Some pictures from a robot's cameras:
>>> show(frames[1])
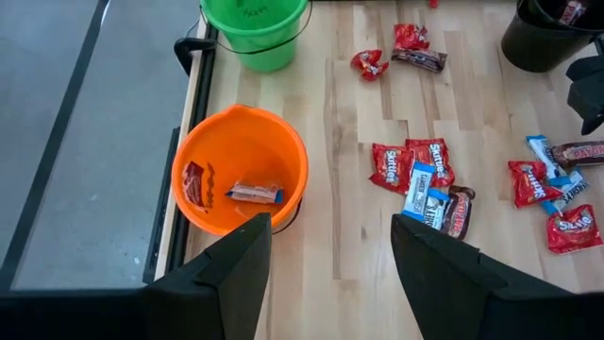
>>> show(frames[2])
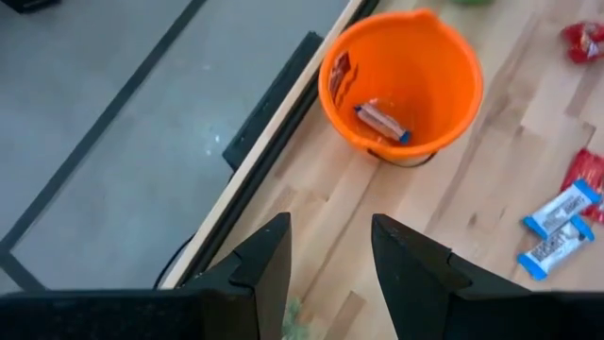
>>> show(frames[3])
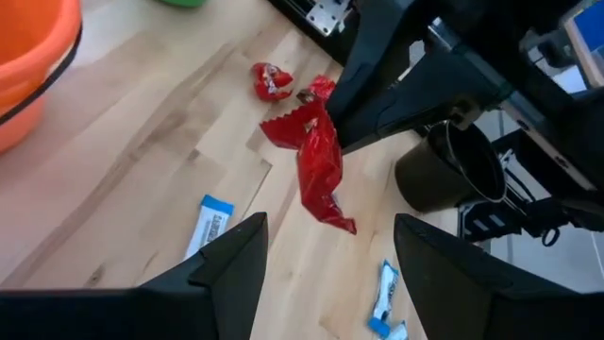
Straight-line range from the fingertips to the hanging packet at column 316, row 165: 2.6 cm.
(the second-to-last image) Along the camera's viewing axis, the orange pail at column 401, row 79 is 41.3 cm out.
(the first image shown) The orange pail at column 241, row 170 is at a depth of 49.2 cm.
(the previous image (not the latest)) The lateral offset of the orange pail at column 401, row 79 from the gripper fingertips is 12.0 cm to the right.
